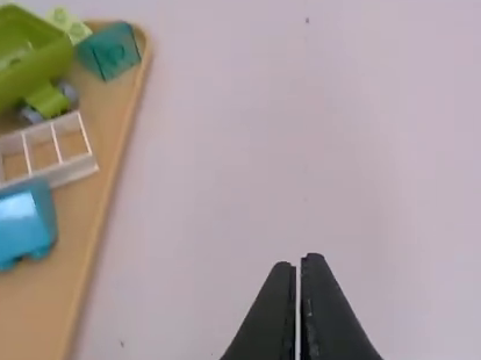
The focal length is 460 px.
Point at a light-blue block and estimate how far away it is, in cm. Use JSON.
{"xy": [12, 227], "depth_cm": 21.5}
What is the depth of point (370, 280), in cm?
22.2
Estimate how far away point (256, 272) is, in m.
0.225
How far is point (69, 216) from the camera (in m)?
0.244
